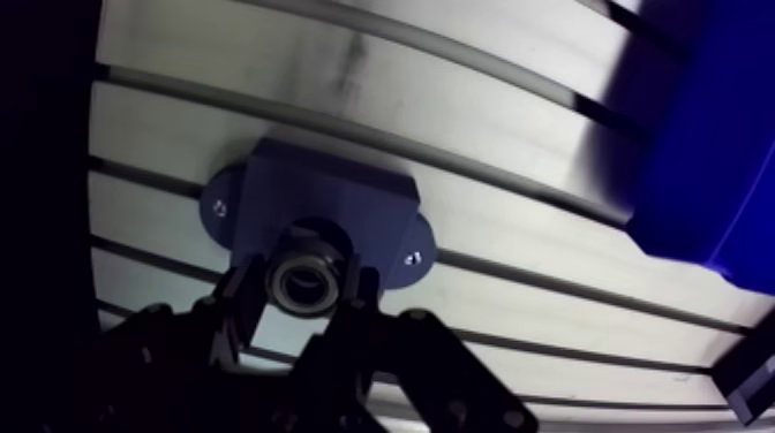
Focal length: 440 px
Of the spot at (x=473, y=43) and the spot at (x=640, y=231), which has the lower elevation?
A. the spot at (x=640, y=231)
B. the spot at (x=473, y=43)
B
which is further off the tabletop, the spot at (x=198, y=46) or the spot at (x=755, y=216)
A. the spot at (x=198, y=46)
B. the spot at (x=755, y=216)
B
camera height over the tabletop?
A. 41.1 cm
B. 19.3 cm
B
